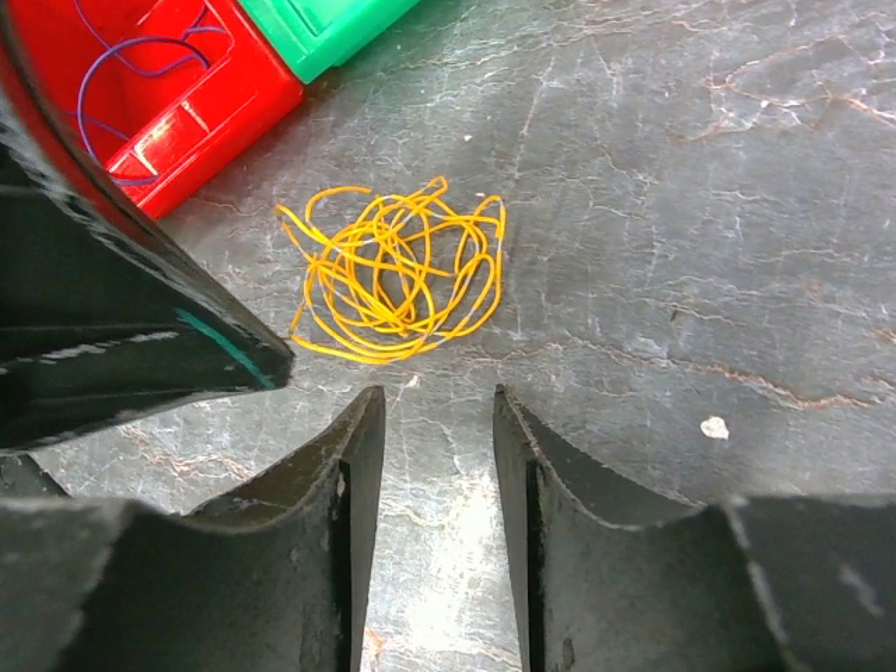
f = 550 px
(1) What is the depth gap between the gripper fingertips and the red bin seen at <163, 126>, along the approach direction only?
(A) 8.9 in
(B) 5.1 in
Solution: (B) 5.1 in
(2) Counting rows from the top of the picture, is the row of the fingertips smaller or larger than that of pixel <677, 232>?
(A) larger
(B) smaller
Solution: (A) larger
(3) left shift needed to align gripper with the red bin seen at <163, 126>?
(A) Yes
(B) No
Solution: (A) Yes
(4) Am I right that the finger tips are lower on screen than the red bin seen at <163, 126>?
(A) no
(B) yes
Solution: (B) yes
